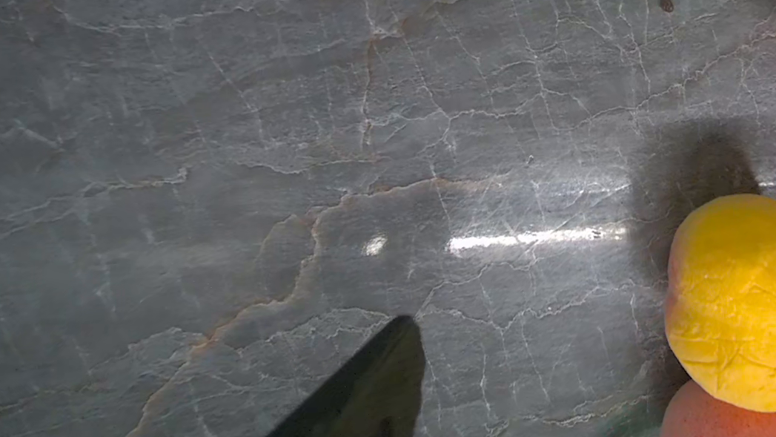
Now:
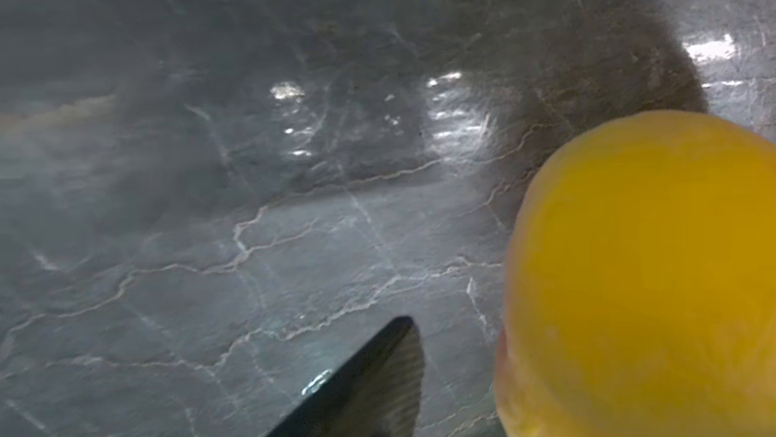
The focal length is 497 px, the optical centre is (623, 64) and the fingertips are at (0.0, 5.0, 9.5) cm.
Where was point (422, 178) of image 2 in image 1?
[618, 227]
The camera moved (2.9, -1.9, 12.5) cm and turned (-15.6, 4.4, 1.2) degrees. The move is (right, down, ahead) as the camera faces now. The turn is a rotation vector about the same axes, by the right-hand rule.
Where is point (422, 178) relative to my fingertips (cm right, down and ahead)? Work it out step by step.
In image 1: (618, 227)
Lens distortion: small
Corrected for the turn = (618, 227) rotated by (15.6, -4.4, -1.2) degrees = (583, 87)
Parallax in x = 583 - 422 = 161 px
Pixels from centre = 583 - 623 = -40 px
Depth = (focal length * move right - pixels from centre * move ahead) / parallax = (497 * 2.9 - (-40) * 12.5) / 161 = (1441.3 - (-500)) / 161 = 1941.3 / 161 = 12.1 cm
Right of the camera ~ -4.9 cm
Down from the camera ~ 2.6 cm
From the fingertips = (right, down, depth) - fingertips = (-4.9, 2.6, 12.1) - (0.0, 5.0, 9.5) = (-4.9, -2.4, 2.6) cm
Between the fingers? no
